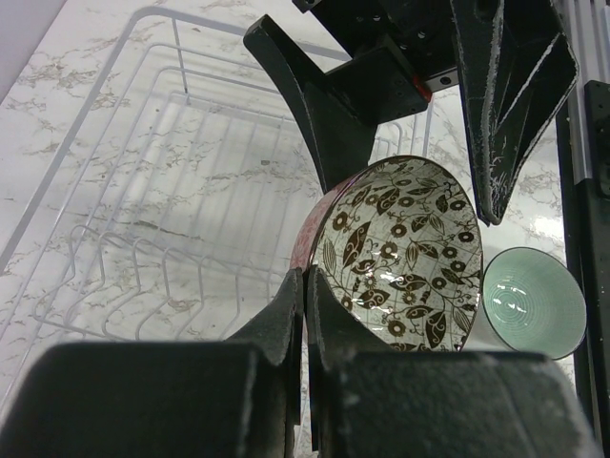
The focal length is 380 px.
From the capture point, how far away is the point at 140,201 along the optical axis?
1.355 ft

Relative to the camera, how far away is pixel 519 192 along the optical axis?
48.1cm

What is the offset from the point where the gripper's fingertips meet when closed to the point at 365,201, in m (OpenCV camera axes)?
(0.032, -0.034, 0.056)

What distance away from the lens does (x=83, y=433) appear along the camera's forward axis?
0.098ft

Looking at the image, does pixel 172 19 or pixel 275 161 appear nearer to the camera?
pixel 275 161

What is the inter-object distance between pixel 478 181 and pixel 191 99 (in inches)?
16.23

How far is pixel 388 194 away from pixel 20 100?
0.471 m

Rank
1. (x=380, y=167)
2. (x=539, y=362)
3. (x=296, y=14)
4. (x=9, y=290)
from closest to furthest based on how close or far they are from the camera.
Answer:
1. (x=539, y=362)
2. (x=380, y=167)
3. (x=9, y=290)
4. (x=296, y=14)

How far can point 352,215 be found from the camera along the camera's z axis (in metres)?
0.205

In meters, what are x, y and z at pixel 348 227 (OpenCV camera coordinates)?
(0.021, -0.002, 0.207)

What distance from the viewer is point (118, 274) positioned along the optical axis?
383 mm

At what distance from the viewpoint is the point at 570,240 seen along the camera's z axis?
0.473 meters

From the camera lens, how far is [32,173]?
1.344 ft

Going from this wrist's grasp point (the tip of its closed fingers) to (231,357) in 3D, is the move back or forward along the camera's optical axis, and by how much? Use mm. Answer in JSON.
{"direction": "back", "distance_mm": 115}

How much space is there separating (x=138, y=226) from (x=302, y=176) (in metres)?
0.192

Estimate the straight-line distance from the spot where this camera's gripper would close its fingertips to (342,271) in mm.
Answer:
66

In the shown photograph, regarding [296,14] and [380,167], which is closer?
[380,167]

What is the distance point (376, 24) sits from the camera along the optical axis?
0.197 meters

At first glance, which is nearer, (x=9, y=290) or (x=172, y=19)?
(x=9, y=290)

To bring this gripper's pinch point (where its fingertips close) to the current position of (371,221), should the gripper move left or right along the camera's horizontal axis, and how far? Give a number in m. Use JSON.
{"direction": "right", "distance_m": 0.036}

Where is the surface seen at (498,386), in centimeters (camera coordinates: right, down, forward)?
(1.6, 1.3, 3.2)

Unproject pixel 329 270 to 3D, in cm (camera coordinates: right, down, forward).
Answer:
(1.0, 2.2, 20.3)

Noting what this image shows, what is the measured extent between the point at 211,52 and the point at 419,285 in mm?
435

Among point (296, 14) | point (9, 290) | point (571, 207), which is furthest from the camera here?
point (296, 14)

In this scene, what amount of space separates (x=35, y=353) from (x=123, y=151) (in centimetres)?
22.5

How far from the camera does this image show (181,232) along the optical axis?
40.7cm

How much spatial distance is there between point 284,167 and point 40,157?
0.276 meters
